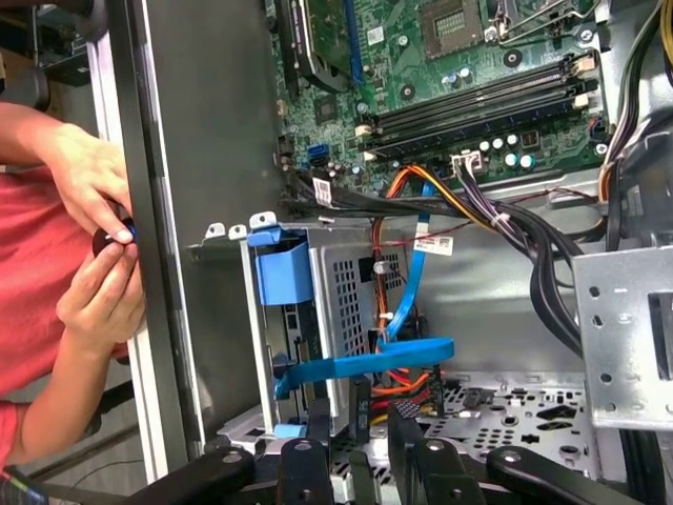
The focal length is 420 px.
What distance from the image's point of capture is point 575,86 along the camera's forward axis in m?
0.26

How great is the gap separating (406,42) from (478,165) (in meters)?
0.12

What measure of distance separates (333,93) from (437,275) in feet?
0.54

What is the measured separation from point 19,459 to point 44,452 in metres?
0.03

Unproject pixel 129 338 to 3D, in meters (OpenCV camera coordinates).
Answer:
(-0.253, 0.100, 0.514)

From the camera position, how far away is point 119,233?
0.43 meters

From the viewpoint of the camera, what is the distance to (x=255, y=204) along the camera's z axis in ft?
1.07

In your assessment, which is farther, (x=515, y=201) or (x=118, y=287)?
(x=118, y=287)

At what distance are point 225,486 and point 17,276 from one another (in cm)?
65.1

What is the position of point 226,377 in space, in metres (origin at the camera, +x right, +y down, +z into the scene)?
(-0.069, 0.077, 0.269)

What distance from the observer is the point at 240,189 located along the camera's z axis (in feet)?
1.02

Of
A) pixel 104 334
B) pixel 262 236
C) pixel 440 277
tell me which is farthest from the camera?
pixel 104 334

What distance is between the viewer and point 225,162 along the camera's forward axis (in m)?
0.30

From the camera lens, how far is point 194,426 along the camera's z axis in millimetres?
239

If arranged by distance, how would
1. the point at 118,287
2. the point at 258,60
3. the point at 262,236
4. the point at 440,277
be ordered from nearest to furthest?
the point at 262,236
the point at 440,277
the point at 258,60
the point at 118,287

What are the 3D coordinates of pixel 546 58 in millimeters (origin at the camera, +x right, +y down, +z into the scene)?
(140, -131, 273)

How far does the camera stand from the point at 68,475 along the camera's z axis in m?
1.18

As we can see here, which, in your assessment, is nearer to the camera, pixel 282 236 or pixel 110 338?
pixel 282 236

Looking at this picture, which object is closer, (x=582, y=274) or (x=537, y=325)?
(x=582, y=274)

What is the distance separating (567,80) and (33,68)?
32.72 inches

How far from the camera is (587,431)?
0.22m

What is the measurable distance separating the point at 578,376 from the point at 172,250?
28.2cm

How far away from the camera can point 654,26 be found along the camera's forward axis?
9.33 inches
